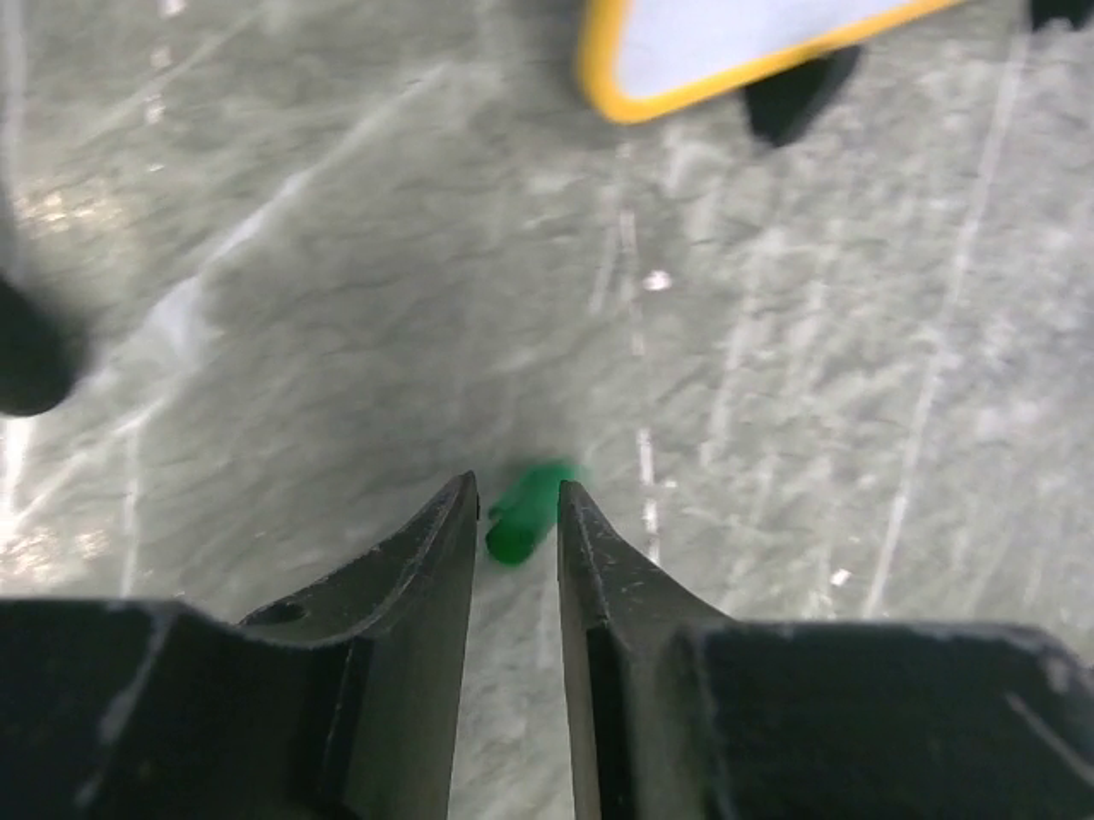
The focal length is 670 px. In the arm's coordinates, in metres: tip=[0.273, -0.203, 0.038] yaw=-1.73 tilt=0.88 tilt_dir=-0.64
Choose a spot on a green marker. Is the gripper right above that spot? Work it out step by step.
Green marker: at (525, 513)
Going straight down, the gripper lands at: (470, 470)
Gap right in the picture ≈ 0.010 m
Gap up in the picture ≈ -0.010 m
Picture right, in the arm's axes = (cos(yaw), sin(yaw)) = (cos(-1.73), sin(-1.73)) = (-0.159, -0.987)
Picture up, in the arm's axes = (-sin(yaw), cos(yaw)) = (0.987, -0.159)
Move = gap right · picture right + gap up · picture up = 0.010 · (-0.159, -0.987) + (-0.010) · (0.987, -0.159) = (-0.011, -0.008) m
Target = tip + move = (0.273, -0.203) + (-0.011, -0.008) = (0.262, -0.211) m
Distance to move = √((-0.011)² + (-0.008)²) = 0.014 m
Lined up (within 0.02 m)? 0.014 < 0.02, so yes
